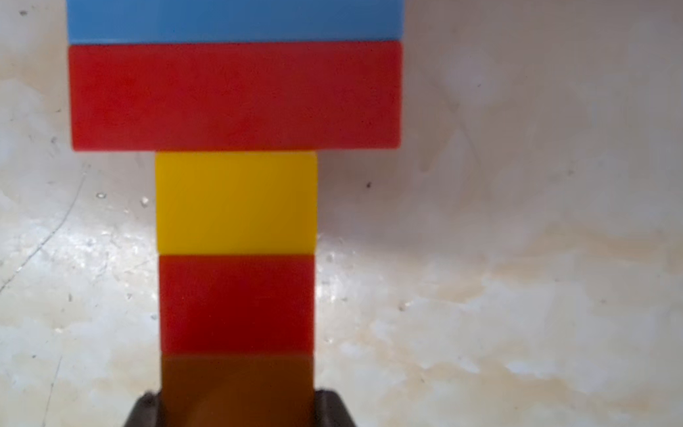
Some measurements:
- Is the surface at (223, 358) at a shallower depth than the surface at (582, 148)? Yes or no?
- yes
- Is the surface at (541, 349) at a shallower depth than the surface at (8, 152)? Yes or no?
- no
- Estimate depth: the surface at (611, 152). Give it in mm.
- It's about 154 mm away.
